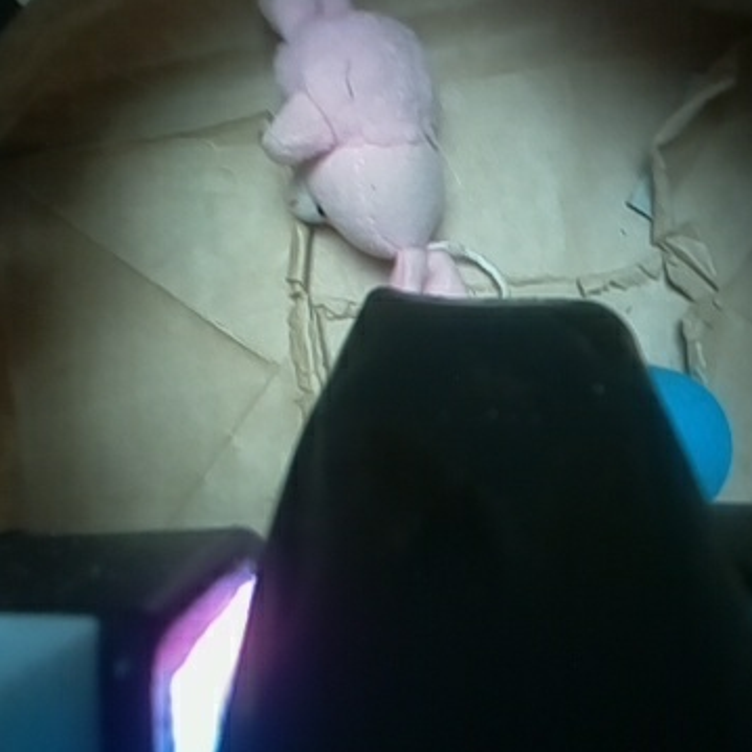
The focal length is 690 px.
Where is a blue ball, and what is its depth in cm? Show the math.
Position in the image: (696, 413)
Opposite edges: (676, 371), (726, 480)
Apparent size = √((726 - 676)² + (480 - 371)²) = 120 px
Real size ≈ 3.0 cm
Depth = focal length × real size / apparent size = 690 × 3.0 / 120 = 17.2 cm
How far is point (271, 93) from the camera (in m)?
0.202
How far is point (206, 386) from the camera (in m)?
0.198
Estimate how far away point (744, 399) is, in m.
0.201
